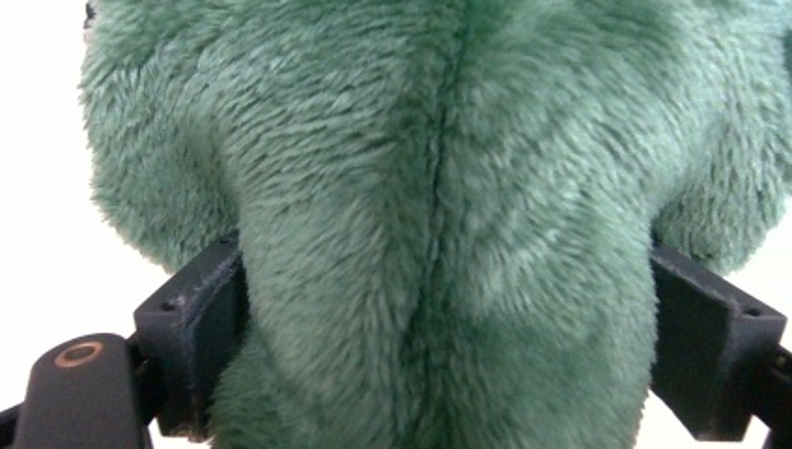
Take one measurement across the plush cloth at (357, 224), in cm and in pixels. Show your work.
Real size: about 14.4 cm
Edges: (114, 224), (772, 224)
Size in the image = 772 - 114 = 658 px
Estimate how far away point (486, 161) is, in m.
0.070
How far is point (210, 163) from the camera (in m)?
0.082
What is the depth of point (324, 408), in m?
0.073
